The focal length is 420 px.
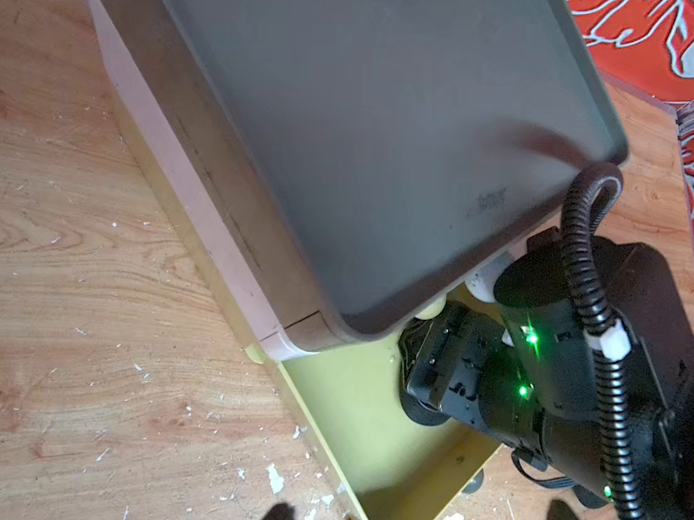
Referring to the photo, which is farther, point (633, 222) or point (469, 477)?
point (633, 222)

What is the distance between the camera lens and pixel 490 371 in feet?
0.806

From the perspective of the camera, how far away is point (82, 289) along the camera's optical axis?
0.312 metres

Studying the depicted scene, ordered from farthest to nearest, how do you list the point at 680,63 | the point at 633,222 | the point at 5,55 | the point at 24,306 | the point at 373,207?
the point at 680,63 > the point at 633,222 > the point at 5,55 > the point at 24,306 > the point at 373,207

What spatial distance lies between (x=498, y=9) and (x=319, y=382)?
0.891 ft

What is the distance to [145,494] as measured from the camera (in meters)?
0.295

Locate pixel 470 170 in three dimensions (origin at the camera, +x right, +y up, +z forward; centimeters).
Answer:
(5.2, 3.5, 17.1)

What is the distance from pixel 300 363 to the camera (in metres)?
0.345

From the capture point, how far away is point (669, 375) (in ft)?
0.442

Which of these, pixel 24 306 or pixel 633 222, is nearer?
pixel 24 306

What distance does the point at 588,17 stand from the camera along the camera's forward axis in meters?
0.536

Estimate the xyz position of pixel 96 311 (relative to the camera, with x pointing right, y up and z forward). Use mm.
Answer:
(-163, -34, 312)

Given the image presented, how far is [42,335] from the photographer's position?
0.300m

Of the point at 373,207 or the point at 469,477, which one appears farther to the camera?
the point at 469,477

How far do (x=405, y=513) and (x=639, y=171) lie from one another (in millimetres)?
566

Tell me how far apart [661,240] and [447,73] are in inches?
22.81

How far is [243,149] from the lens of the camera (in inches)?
5.13

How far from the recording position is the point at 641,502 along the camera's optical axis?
0.132 m

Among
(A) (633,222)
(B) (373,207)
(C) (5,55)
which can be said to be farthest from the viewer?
(A) (633,222)

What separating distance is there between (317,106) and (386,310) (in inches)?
2.76

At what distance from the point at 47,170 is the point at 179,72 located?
0.230 metres

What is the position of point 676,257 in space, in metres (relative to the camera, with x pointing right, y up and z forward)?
(0.505, 0.005, 0.568)

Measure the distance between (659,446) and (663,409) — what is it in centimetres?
1.2
